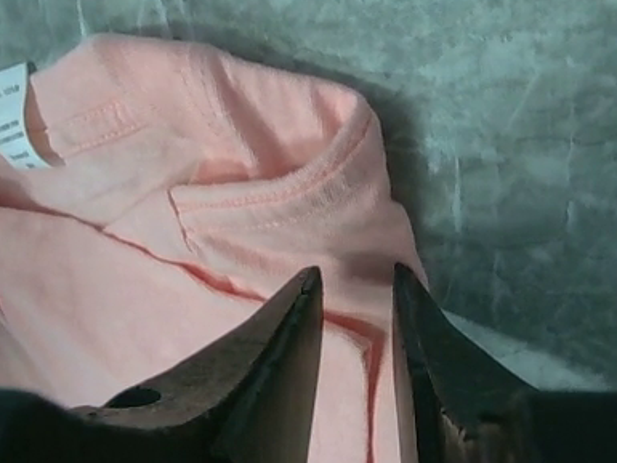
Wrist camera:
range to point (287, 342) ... 4.4in
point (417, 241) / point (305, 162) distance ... 1.3in
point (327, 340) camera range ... 6.5in
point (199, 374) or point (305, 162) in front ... point (199, 374)
